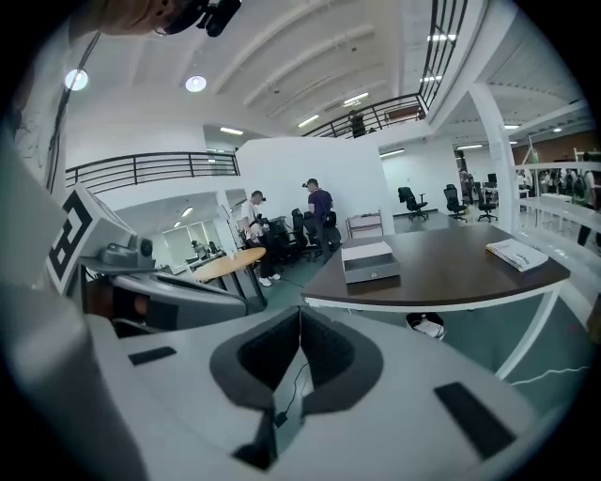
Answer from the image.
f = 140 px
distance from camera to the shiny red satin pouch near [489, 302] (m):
No shiny red satin pouch visible
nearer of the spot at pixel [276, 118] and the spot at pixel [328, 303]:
spot at pixel [328, 303]
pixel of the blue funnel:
Blue funnel not found
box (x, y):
[370, 261]
